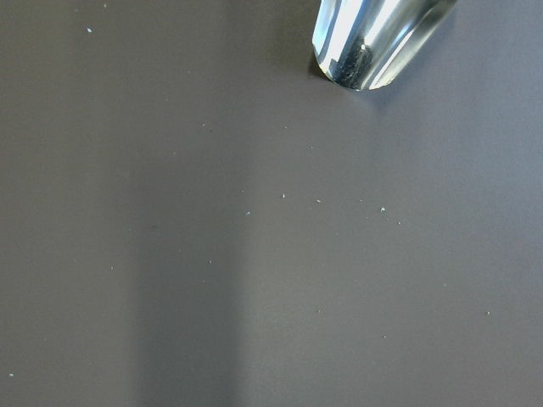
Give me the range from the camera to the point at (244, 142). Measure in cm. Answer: 31.7 centimeters
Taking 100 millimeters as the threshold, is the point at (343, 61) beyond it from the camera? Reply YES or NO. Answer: YES
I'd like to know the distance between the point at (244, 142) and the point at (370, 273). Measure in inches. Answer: 5.8 inches
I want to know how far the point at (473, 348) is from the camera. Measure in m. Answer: 0.321 meters
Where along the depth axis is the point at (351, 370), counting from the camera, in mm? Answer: 326 millimeters
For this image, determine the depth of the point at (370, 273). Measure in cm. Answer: 32.0 centimeters
